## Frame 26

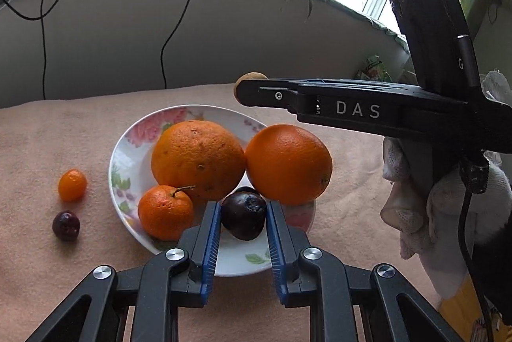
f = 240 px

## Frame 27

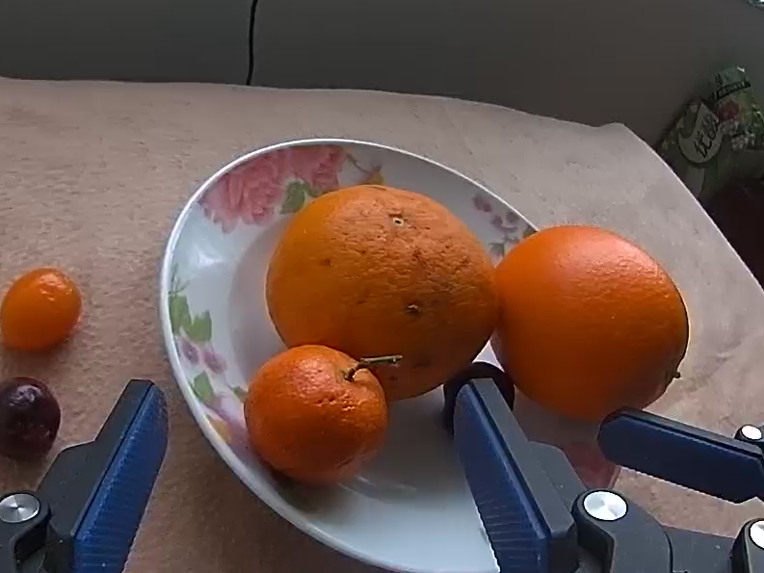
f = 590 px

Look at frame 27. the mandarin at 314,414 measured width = 0.03 m
